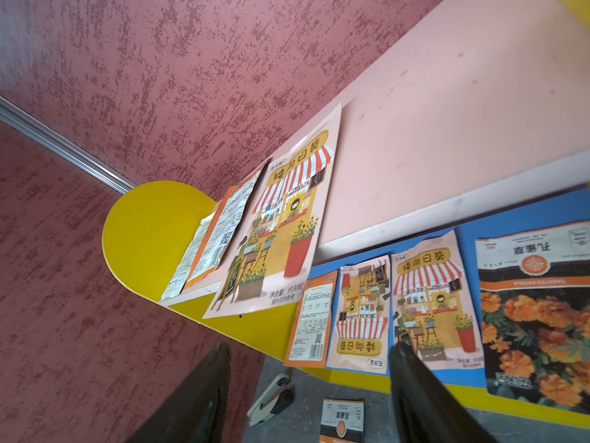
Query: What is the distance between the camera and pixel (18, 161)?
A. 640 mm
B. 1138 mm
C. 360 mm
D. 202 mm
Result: A.
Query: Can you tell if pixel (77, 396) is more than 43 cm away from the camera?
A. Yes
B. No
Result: A.
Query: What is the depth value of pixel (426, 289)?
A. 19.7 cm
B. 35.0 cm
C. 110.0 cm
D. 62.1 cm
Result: B.
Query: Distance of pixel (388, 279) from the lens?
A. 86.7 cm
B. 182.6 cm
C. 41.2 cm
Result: C.
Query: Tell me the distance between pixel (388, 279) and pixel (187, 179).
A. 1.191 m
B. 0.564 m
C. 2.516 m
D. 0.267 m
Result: B.
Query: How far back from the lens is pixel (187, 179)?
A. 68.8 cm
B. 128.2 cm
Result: A.
